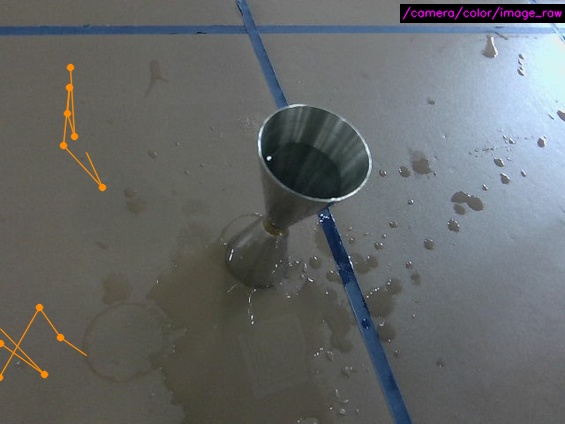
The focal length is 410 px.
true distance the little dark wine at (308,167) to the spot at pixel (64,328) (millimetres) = 154
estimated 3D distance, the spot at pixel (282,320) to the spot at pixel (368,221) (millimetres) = 100
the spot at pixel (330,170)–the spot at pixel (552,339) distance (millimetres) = 227
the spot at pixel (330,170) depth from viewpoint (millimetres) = 184
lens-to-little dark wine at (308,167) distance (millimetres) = 188
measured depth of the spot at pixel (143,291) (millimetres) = 235
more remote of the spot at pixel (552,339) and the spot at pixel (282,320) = spot at pixel (552,339)
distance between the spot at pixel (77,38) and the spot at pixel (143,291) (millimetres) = 209
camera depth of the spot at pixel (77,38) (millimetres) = 311
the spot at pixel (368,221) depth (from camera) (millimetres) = 298
